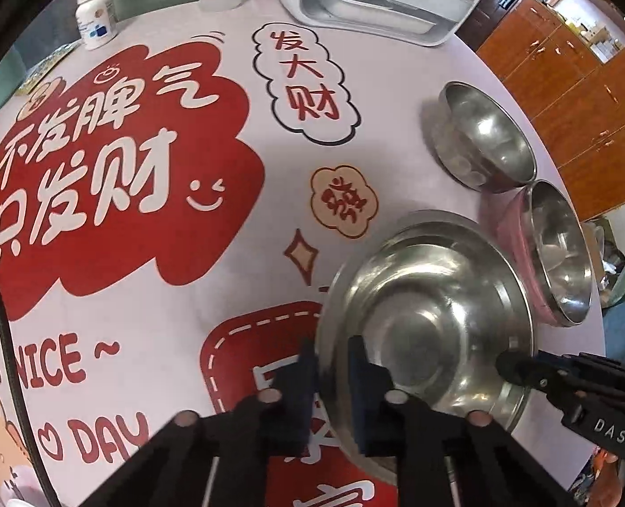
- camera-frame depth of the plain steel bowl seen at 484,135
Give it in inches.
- about 8.0 inches
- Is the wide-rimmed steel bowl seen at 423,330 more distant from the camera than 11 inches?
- nope
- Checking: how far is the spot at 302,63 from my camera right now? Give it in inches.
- about 9.1 inches
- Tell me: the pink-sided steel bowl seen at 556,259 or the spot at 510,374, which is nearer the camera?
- the spot at 510,374
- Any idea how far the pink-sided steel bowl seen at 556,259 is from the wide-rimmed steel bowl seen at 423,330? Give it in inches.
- about 6.0 inches
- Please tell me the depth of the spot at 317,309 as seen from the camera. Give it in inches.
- about 6.4 inches
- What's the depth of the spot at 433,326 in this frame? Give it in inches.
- about 6.5 inches
